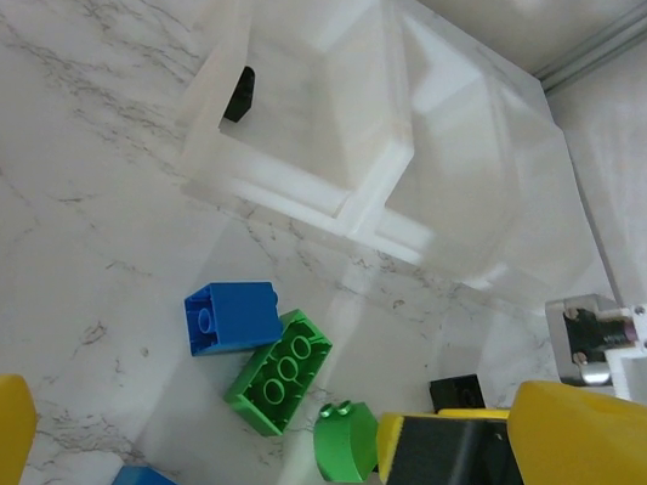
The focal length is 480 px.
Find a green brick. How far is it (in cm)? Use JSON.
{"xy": [266, 393], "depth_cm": 25.8}
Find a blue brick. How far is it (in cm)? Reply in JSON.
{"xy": [232, 316], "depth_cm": 23.8}
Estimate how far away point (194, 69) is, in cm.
32.6
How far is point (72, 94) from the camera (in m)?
0.266
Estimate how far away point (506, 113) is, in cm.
42.6
